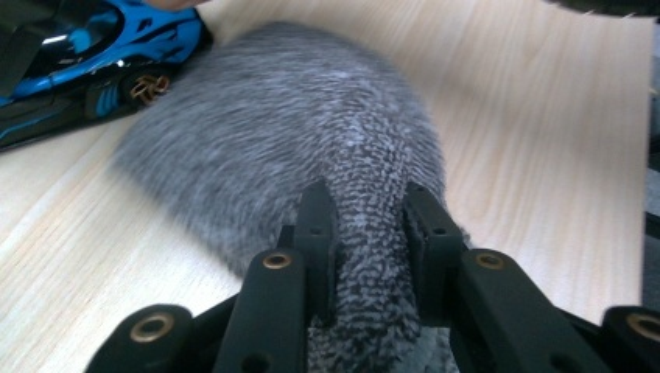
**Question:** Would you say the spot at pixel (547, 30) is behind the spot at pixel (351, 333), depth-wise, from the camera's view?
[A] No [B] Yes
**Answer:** B

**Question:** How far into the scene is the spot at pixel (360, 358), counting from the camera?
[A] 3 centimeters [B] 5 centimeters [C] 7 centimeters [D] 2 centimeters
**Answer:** C

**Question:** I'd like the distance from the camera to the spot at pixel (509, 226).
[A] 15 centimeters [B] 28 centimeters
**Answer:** A

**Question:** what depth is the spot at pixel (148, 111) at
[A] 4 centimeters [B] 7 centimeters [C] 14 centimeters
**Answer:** C

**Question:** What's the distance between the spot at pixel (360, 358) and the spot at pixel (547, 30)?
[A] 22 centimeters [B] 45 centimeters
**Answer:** A

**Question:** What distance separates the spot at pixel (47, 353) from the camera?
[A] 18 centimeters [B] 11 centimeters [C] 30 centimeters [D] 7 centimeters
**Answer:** B

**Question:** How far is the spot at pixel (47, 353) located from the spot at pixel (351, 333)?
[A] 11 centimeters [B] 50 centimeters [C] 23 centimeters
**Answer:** A

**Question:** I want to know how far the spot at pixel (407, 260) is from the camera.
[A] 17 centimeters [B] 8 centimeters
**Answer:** B

